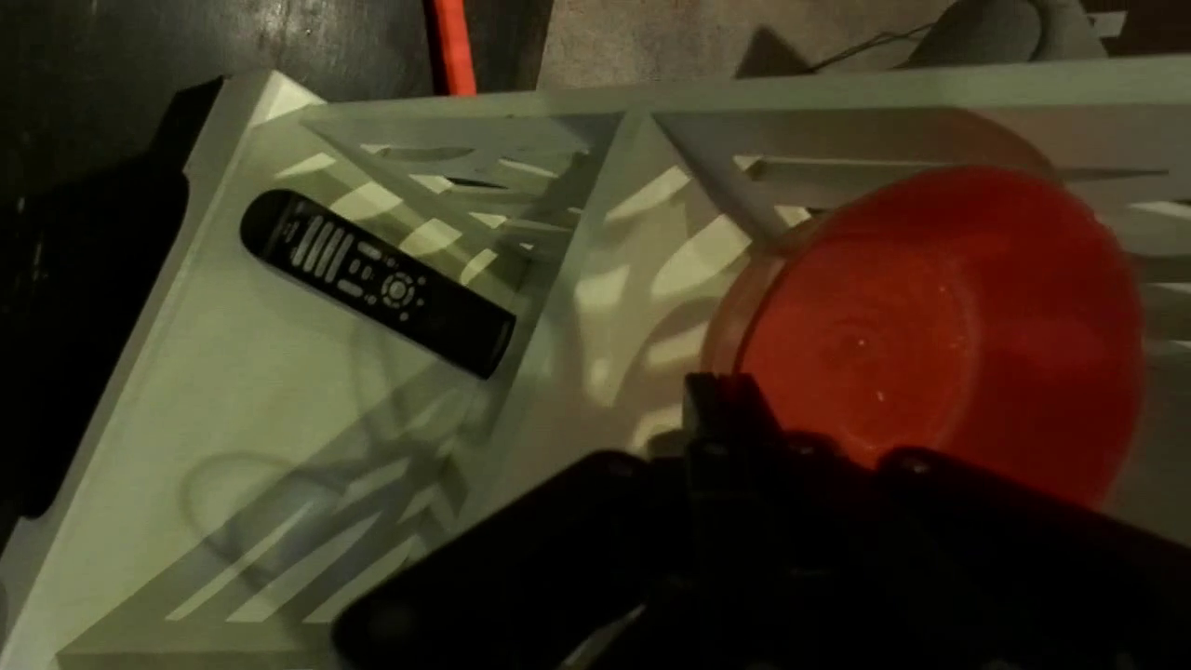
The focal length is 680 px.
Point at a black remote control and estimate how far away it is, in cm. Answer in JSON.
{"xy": [300, 238], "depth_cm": 44.3}
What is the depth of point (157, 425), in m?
0.438
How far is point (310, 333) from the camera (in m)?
0.492
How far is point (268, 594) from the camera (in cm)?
51.5
